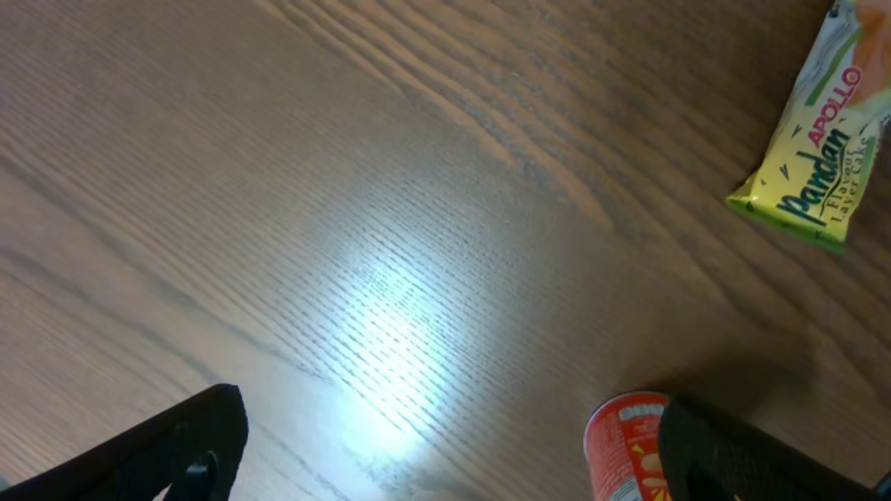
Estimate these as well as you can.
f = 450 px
hand-cam up/down offset from the tool axis to the can - Down by 11.4 cm
left-right and up-down from the tool axis to the yellow snack packet - Right by 16.2 cm, up by 0.5 cm
lateral correction for the can - Right
the can offset from the gripper tips along pointing direction - 10.1 cm
